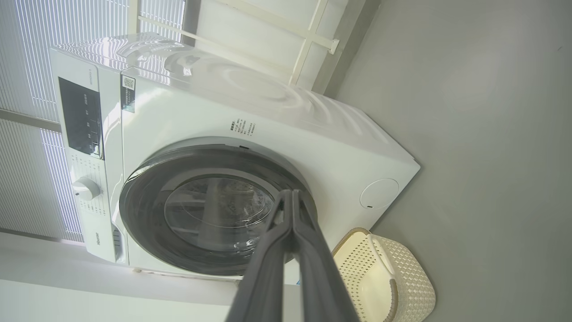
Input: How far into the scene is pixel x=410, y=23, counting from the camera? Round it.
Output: I'd estimate 77 cm.
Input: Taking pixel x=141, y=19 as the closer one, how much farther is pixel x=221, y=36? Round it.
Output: By about 20 cm.
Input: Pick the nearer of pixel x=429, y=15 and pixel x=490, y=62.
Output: Looks like pixel x=490, y=62.
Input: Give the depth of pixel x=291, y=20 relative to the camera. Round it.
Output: 120 cm from the camera.
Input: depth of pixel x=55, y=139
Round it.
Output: It's 143 cm away.
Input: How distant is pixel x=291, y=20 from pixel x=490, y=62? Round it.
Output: About 105 cm apart.
